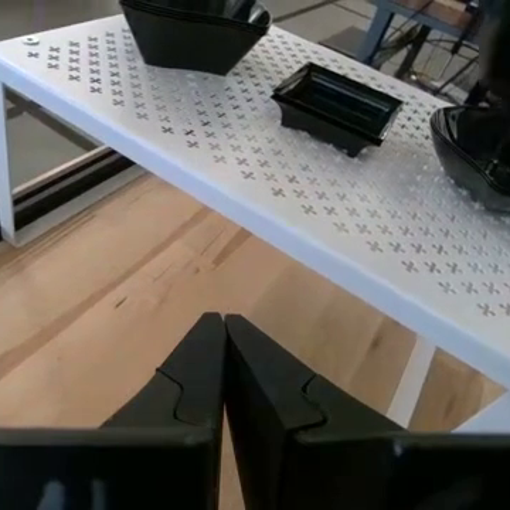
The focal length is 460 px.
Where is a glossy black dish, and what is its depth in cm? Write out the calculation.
Location: (330, 105)
Edges: (281, 85), (385, 133)
Span in the image = sqrt((385 - 281)^2 + (133 - 85)^2) = 115 px
Actual span ≈ 6.0 cm
Distance = focal length * actual span / span in the image = 460 * 6.0 / 115 = 24.0 cm
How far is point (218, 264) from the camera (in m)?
0.388
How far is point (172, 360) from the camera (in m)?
0.079
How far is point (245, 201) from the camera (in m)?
0.198
